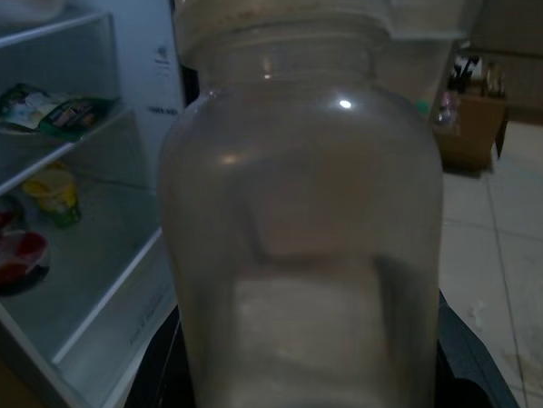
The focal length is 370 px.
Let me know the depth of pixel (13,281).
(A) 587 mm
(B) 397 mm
(A) 587 mm
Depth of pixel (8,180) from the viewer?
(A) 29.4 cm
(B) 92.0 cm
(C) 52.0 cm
(C) 52.0 cm
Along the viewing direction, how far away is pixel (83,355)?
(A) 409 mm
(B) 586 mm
(B) 586 mm
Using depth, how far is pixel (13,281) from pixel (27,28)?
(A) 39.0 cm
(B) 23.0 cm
(A) 39.0 cm
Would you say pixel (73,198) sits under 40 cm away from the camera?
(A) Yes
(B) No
(B) No
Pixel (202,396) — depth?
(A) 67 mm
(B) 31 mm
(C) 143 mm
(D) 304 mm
(A) 67 mm
